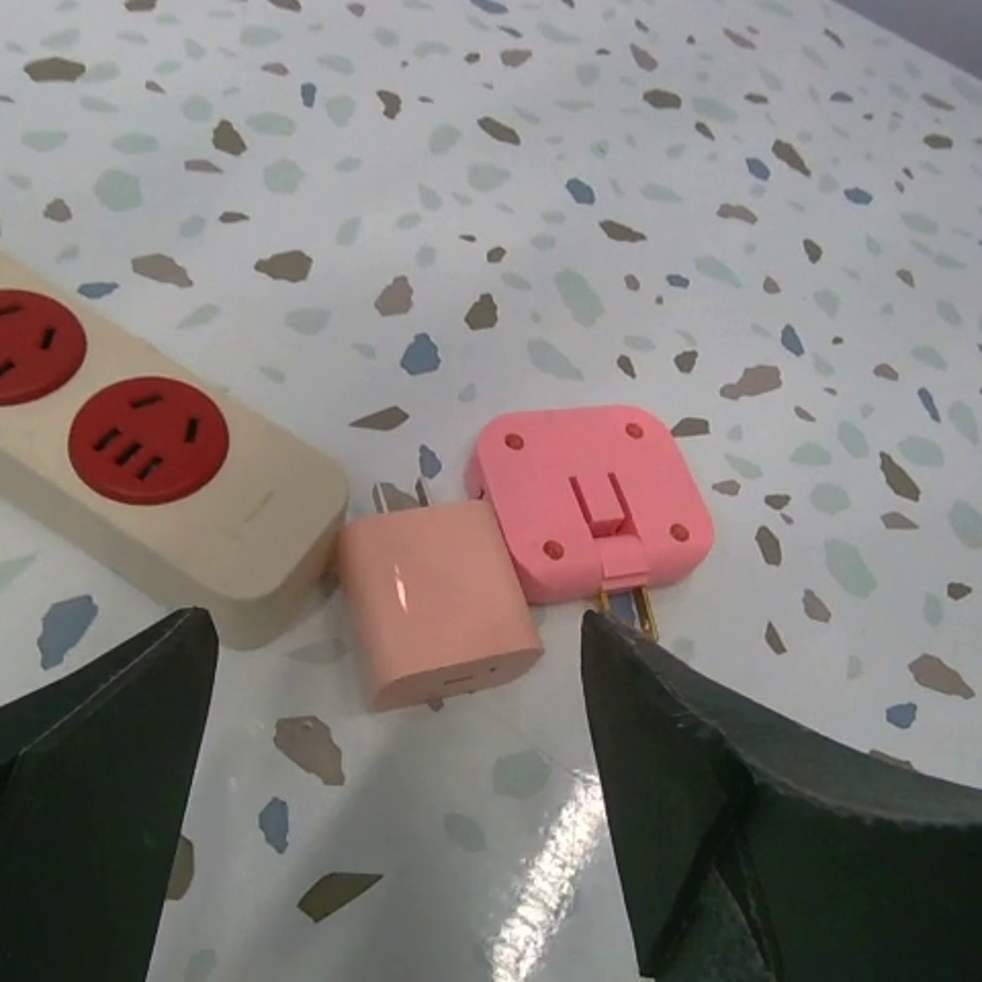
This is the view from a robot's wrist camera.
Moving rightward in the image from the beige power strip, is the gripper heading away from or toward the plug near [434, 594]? Toward.
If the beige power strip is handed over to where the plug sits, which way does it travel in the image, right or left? Right.
